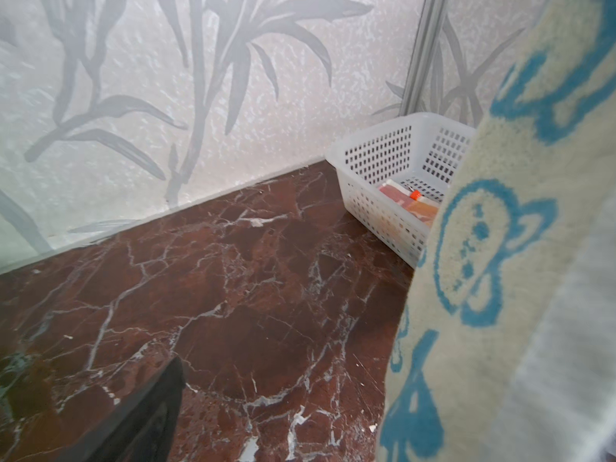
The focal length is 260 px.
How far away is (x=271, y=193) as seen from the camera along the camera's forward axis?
50.4 centimetres

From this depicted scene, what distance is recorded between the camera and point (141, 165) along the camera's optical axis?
43.5 cm

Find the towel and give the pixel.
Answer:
[497, 280]

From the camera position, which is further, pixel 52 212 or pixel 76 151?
pixel 52 212

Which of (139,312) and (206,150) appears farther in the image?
(206,150)

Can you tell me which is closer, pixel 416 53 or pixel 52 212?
pixel 52 212

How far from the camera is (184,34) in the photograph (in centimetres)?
37.2

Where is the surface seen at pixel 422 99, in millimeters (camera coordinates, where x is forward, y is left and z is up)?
(661, -290, 312)

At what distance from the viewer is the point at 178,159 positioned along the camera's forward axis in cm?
46.2

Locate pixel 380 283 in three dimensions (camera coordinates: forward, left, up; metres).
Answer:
(0.367, -0.102, -0.069)

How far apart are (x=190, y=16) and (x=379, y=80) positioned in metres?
0.413

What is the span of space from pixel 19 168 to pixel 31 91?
0.105 m

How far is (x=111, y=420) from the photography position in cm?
6.7

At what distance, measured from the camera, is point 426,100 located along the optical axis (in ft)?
2.147

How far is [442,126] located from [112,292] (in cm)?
59.5

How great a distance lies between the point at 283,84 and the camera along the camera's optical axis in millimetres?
491

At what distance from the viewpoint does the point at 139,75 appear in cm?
37.1

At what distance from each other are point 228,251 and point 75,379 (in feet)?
0.715
